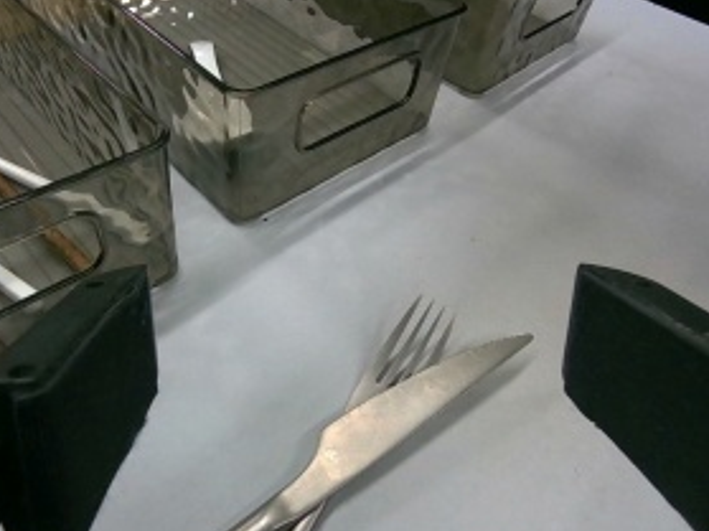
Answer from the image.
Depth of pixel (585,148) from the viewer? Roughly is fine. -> Roughly 36 centimetres.
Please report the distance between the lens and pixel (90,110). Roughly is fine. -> Pixel (90,110) sits about 24 centimetres away.
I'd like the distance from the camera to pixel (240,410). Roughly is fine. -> Pixel (240,410) sits about 21 centimetres away.
